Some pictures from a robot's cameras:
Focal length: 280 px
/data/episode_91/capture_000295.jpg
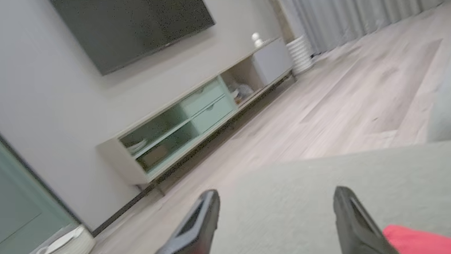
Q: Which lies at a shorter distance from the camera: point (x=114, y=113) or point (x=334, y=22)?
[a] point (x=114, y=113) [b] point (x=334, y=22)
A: a
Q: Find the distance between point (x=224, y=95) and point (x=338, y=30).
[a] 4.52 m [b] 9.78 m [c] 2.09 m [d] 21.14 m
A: c
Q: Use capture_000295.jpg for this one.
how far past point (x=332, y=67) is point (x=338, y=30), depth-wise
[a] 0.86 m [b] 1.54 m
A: a
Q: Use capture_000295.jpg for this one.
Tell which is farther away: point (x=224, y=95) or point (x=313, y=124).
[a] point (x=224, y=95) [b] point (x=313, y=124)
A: a
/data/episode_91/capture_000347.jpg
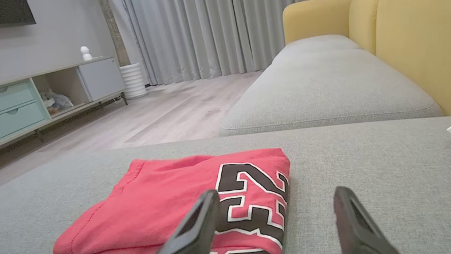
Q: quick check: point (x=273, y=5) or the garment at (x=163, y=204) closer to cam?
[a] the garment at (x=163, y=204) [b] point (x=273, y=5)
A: a
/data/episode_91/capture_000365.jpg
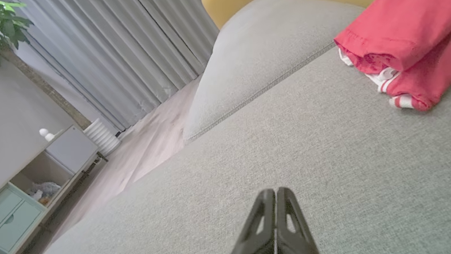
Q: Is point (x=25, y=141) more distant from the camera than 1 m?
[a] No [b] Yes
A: b
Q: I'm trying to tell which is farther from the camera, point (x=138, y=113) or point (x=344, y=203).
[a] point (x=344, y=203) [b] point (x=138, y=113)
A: b
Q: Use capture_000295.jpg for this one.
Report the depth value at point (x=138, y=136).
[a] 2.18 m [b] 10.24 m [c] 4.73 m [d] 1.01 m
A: a
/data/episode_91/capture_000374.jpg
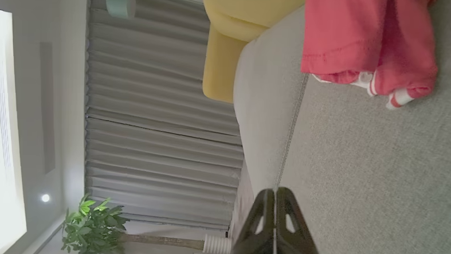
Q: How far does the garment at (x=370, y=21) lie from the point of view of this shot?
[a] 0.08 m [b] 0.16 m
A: b
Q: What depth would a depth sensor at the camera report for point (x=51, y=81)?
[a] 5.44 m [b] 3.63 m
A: b
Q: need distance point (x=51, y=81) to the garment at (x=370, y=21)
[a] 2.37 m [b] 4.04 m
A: b
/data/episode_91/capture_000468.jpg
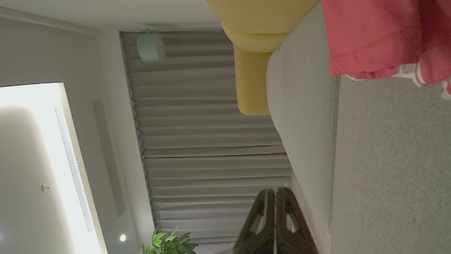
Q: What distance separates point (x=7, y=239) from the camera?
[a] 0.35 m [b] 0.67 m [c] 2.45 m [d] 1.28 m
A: c
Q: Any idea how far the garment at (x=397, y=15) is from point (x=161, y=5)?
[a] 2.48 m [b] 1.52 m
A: a
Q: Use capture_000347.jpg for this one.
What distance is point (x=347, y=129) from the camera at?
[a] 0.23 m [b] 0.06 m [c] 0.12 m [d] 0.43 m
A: d
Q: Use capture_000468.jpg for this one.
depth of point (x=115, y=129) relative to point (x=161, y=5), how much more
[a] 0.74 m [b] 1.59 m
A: b
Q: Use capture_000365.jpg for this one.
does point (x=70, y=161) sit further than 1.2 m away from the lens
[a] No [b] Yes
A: b
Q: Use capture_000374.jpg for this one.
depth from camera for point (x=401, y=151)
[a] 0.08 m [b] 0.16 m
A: b
